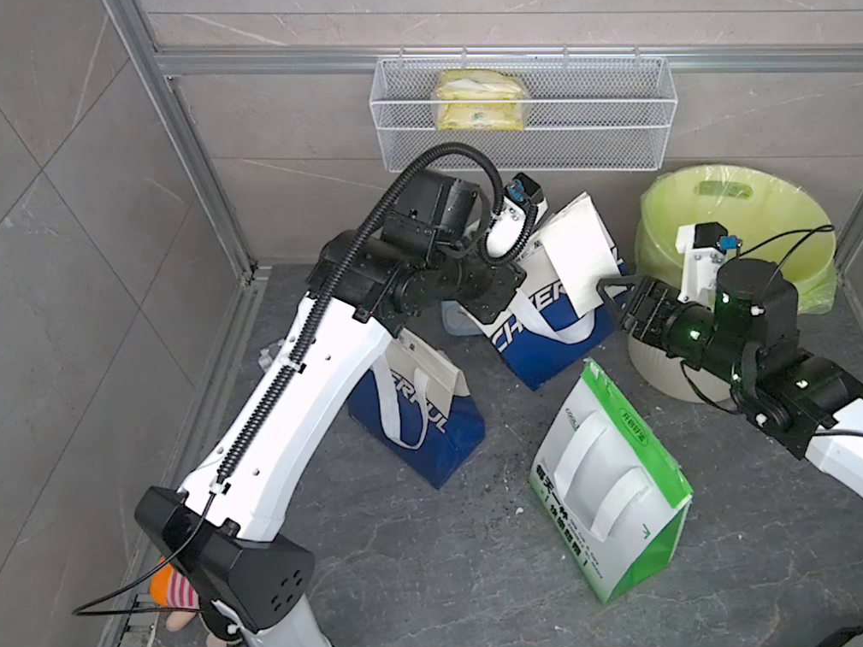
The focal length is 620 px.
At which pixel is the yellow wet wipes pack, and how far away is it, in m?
(467, 100), 0.888 m
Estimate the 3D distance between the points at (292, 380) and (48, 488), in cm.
52.6
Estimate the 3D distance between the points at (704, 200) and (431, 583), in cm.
69.3
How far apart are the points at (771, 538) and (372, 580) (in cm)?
56.5
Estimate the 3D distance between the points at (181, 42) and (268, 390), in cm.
73.8
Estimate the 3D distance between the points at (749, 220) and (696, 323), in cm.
42.0
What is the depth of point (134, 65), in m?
0.916
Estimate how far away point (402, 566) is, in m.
0.863
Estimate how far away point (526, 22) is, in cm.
90.4
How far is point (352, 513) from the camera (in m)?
0.912
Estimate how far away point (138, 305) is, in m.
0.934
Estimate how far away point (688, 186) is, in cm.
95.8
